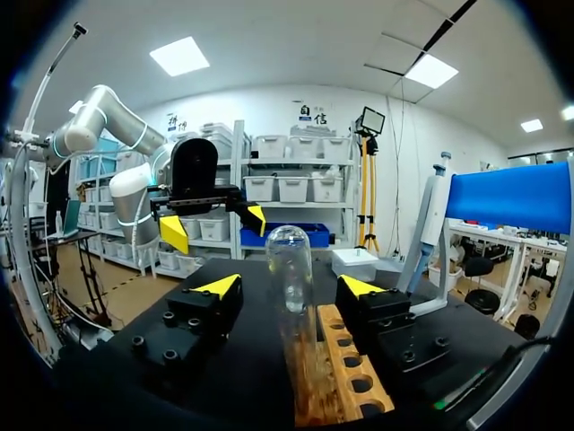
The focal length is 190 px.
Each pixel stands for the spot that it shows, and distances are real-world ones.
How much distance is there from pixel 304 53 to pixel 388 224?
2.396 meters

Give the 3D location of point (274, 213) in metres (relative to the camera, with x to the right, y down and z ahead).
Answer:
(-0.200, 0.042, 2.339)

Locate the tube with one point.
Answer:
(289, 269)

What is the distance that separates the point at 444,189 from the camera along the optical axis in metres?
0.207

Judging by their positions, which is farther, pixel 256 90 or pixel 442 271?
pixel 256 90

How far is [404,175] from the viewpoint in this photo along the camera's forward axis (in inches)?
91.31

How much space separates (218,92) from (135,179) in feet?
8.935

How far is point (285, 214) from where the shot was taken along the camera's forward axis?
233.9 cm

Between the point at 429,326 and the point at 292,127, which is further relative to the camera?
the point at 292,127

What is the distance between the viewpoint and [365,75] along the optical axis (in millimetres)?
1901

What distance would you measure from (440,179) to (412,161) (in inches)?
106.80

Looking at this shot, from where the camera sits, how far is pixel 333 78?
2074 millimetres

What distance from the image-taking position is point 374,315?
0.230 feet

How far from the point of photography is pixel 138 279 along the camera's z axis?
1.651 meters

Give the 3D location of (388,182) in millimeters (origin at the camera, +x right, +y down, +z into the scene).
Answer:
(1321, -365, 2300)

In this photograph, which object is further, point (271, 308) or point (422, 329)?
point (271, 308)

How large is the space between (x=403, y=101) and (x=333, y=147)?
180.7 centimetres

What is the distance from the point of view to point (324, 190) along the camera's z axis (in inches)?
68.35
